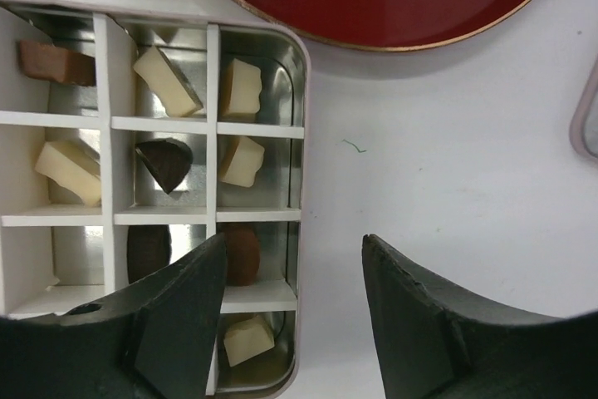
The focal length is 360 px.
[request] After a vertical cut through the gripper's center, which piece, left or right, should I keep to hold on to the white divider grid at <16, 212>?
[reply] left
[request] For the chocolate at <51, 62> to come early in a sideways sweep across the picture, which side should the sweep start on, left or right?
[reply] left
